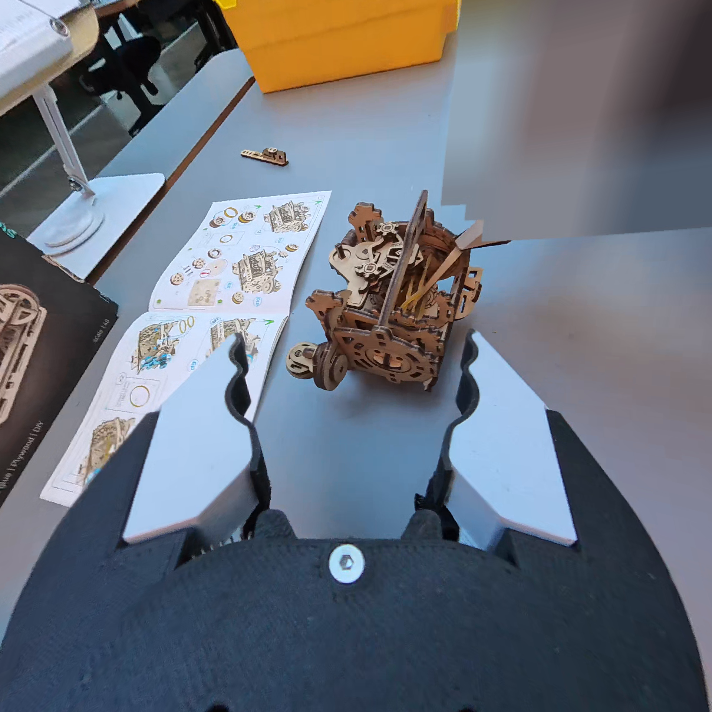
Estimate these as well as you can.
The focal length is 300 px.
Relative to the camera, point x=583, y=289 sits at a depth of 0.189 meters.
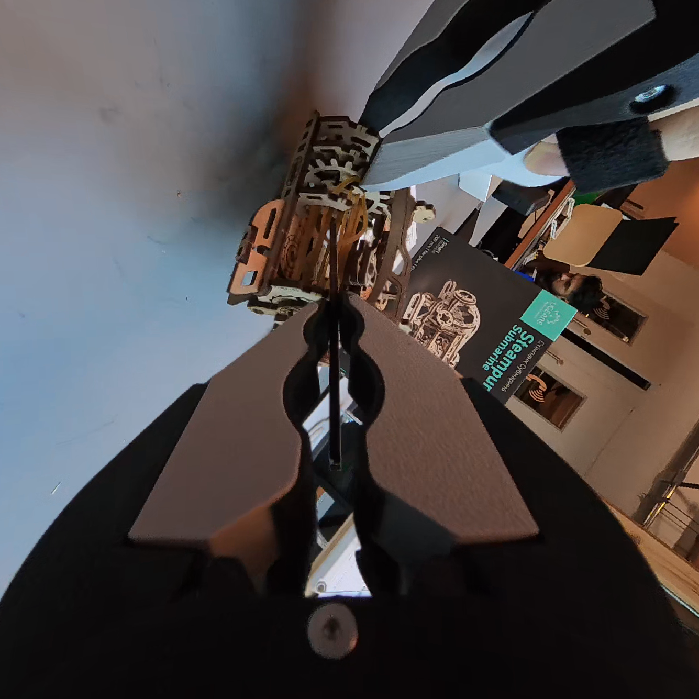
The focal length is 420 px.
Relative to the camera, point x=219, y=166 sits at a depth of 0.171 meters.
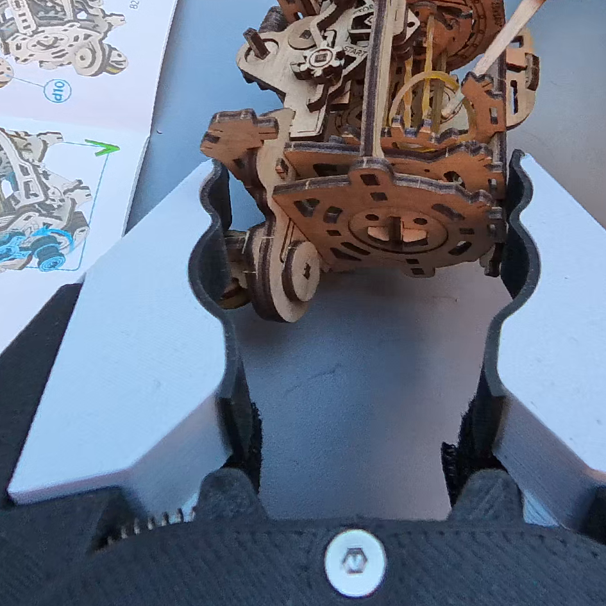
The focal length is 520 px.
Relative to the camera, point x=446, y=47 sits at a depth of 0.138 meters.
